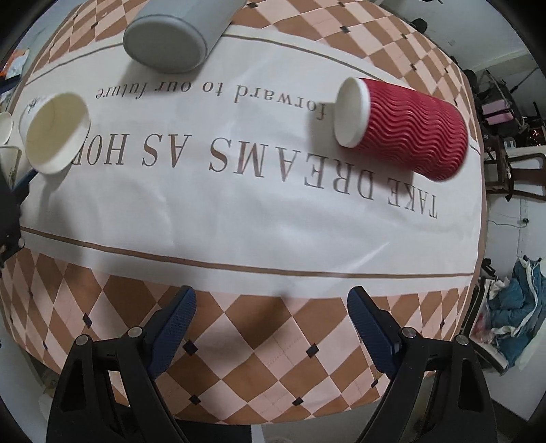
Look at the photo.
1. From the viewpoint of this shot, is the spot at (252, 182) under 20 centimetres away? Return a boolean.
True
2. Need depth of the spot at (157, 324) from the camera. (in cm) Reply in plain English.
In this image, the depth of the spot at (157, 324) is roughly 7.4 centimetres.
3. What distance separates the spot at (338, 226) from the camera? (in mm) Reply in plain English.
The spot at (338, 226) has a depth from the camera of 178 millimetres.
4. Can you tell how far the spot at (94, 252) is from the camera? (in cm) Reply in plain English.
In this image, the depth of the spot at (94, 252) is roughly 14.0 centimetres.
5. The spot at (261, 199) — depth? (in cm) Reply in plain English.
The spot at (261, 199) is at a depth of 16.4 centimetres.
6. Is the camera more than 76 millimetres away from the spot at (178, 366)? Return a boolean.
True
